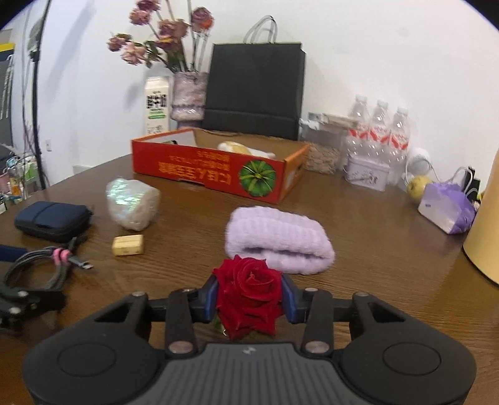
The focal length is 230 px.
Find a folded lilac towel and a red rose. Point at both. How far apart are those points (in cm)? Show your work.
Folded lilac towel: at (278, 237), depth: about 20.3 cm
Red rose: at (249, 287), depth: about 12.3 cm
Gap across the image: about 3.4 cm
Depth gap = 20.3 - 12.3 = 8.0 cm
Distance = sqrt(gap across the image^2 + depth gap^2) = sqrt(3.4^2 + 8.0^2) = 8.7 cm
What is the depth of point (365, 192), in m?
0.47
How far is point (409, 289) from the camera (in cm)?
20.3
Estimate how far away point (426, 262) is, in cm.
24.9
